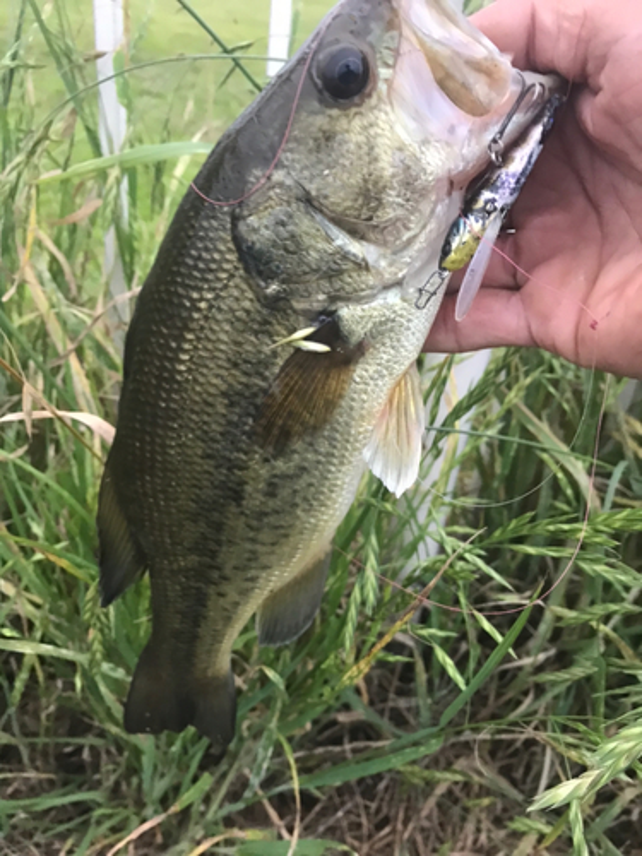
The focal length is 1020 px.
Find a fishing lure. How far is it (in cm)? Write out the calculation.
Pixel: (492, 208)
Edge pixels: (456, 319), (553, 96)
Span in pixels = sqrt((553 - 456)^2 + (319 - 96)^2) = 243 px
Actual span: about 8.5 cm
Distance from the camera = focal length * actual span / span in pixels = 1020 * 8.5 / 243 = 35.7 cm
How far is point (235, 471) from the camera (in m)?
0.388
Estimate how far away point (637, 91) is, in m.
0.374
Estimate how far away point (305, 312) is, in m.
0.367
